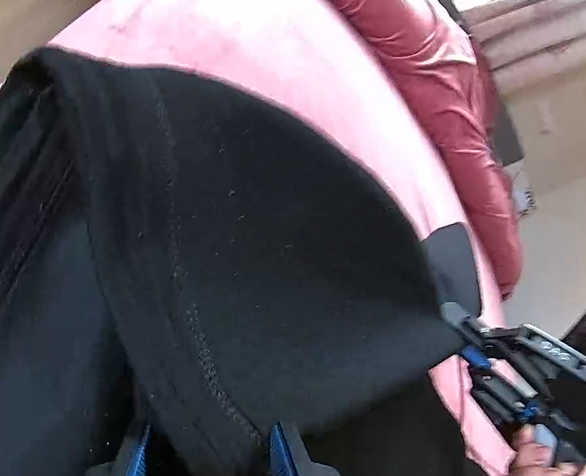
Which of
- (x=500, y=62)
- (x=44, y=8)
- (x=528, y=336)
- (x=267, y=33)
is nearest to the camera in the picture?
(x=528, y=336)

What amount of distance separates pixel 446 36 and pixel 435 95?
22.6 centimetres

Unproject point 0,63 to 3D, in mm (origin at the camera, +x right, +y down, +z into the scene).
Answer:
(-550, -397, 614)

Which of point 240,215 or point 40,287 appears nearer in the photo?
point 40,287

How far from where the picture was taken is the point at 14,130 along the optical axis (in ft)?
0.375

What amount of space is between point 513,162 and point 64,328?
8.544 ft

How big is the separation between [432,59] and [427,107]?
153 mm

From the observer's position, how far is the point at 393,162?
0.589 metres

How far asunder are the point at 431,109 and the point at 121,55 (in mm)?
1083

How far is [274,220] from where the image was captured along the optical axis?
17.1 centimetres

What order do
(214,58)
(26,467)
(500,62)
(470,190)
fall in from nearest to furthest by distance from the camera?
(26,467) → (214,58) → (470,190) → (500,62)

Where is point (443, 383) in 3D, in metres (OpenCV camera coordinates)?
(0.176, 0.153, 0.417)

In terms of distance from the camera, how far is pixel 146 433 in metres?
0.094

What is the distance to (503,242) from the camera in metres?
1.479

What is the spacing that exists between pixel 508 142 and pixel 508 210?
0.885 meters

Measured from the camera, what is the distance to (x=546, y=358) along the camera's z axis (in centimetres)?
21.7

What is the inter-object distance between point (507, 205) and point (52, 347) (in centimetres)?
165.9

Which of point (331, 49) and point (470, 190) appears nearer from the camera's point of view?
point (331, 49)

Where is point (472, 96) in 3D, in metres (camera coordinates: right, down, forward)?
(0.651, -0.525, 1.294)

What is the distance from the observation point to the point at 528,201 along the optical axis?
242.2cm

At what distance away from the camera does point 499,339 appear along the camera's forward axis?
0.814 ft

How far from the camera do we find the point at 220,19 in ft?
1.100

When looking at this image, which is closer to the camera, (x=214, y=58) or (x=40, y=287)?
(x=40, y=287)
